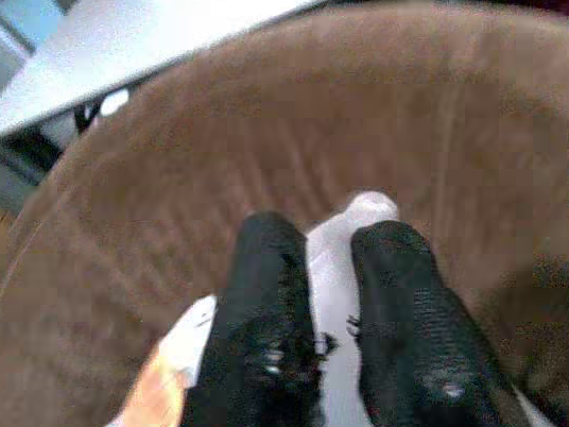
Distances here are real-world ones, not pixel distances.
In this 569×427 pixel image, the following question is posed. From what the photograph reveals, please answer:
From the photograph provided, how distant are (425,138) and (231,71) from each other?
0.214 m

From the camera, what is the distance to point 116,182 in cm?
49.5

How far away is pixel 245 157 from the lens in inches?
17.59

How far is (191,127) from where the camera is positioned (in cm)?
45.9

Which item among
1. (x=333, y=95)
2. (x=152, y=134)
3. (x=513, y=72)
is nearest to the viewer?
(x=513, y=72)

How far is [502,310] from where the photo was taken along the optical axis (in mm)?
360

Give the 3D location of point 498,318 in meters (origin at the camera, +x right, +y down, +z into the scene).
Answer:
(0.185, 0.090, 0.367)

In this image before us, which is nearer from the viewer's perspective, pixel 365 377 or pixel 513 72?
pixel 365 377

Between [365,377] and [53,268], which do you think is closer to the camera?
[365,377]

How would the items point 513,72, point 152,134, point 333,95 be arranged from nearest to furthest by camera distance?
point 513,72
point 333,95
point 152,134

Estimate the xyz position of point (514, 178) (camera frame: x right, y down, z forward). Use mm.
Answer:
(172, -26, 314)

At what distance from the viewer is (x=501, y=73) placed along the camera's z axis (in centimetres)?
32.5

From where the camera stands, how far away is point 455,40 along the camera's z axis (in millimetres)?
354

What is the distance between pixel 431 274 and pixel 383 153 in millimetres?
324

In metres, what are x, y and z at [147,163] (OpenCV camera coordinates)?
(-0.154, -0.057, 0.481)

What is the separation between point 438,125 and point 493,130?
43mm

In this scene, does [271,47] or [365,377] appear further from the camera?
[271,47]

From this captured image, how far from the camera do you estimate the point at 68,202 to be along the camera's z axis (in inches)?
20.16

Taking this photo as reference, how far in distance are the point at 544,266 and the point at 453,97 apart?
0.147m

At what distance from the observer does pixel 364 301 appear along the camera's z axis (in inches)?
2.89

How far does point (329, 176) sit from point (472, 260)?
5.91 inches

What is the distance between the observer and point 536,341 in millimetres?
342

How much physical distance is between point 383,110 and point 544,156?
133 mm
